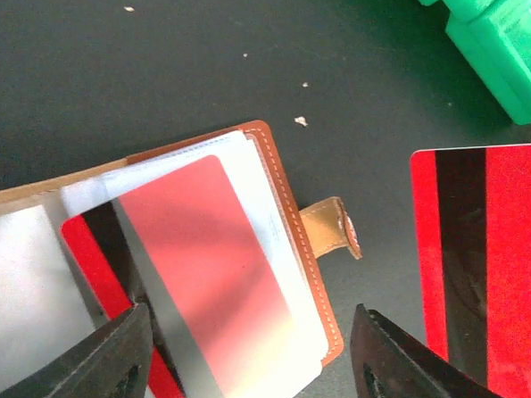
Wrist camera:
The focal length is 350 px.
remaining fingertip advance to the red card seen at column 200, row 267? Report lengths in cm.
1.9 cm
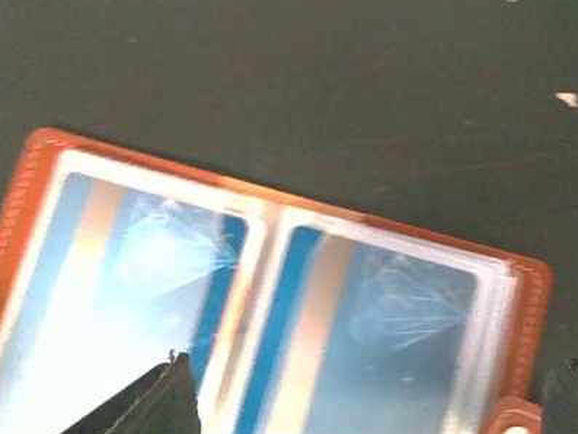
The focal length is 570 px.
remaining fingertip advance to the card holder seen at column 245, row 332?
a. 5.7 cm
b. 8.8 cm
a
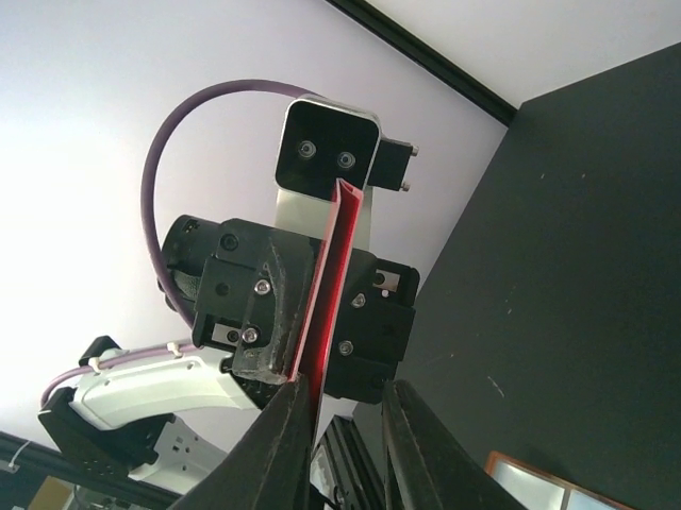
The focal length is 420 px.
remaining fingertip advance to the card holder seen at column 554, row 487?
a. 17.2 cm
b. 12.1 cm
a
